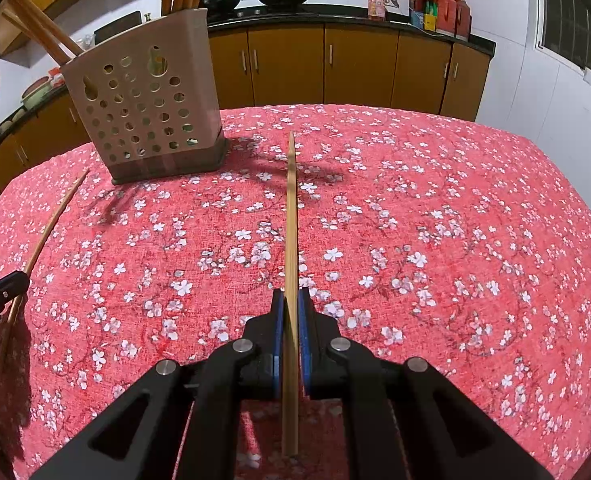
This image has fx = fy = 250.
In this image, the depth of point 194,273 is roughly 0.144m.
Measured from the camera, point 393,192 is 0.190m away.
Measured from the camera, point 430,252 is 0.150m away.
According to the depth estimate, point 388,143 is 0.243m from the camera.
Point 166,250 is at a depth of 0.155m.
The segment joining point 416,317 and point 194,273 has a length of 0.134m.
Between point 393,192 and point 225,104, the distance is 1.299m.
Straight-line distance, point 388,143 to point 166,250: 0.237m.
